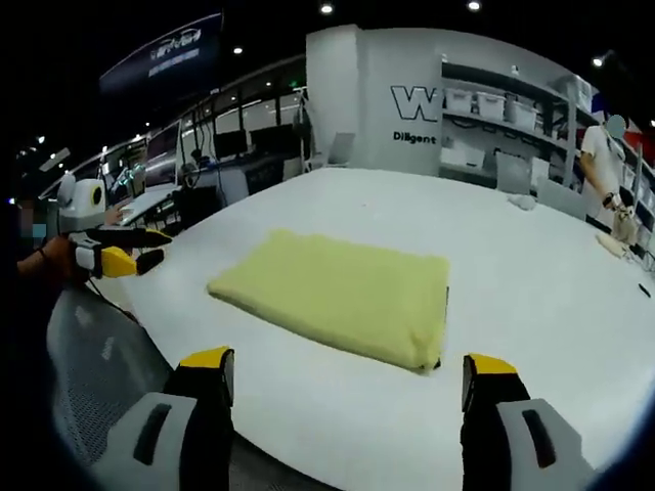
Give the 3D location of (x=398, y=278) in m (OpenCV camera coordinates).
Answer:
(0.092, 0.035, 0.327)

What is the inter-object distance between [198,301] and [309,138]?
2.609m

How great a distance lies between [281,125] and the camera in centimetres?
304.2

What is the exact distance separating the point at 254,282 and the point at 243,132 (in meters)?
3.123

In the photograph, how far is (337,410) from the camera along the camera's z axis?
0.169 meters

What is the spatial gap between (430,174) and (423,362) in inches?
106.42

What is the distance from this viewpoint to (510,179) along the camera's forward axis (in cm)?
135.7

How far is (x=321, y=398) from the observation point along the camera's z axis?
0.596 ft

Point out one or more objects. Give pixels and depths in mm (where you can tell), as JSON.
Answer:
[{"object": "template", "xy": [445, 307], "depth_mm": 267}, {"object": "garment", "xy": [343, 294], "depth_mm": 309}, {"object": "grey mesh chair", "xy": [87, 378]}]

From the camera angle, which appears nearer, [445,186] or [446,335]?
[446,335]

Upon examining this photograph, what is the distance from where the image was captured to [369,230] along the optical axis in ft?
1.586

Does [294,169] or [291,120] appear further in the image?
[291,120]

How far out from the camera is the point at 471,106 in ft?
4.588

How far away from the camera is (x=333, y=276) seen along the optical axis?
0.342 metres

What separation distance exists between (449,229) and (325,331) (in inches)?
15.62

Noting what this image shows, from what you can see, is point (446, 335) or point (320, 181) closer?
point (446, 335)

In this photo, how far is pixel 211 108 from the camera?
3.563 m

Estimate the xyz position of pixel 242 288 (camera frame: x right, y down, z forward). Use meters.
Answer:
(-0.159, 0.053, 0.325)
